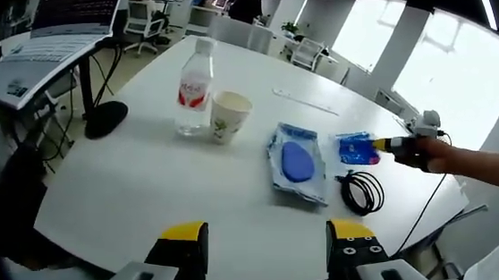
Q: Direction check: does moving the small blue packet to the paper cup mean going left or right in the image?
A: left
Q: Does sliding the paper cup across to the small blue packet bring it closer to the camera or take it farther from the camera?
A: farther
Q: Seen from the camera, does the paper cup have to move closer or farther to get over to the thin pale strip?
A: farther
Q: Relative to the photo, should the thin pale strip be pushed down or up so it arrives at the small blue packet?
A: down
